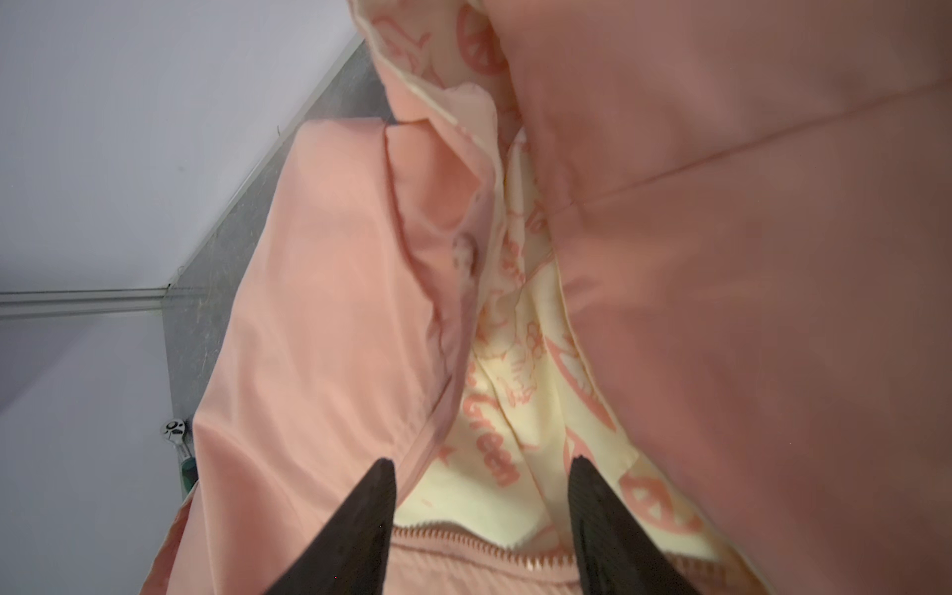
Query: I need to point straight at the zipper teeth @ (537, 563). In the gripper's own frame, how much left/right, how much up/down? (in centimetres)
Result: 2.3 cm right, 5.6 cm down.
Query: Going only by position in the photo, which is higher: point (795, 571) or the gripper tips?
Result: The gripper tips.
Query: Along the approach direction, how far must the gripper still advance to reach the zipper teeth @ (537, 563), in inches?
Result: 0.3 in.
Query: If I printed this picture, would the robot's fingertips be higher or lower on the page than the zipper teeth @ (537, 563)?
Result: Higher.
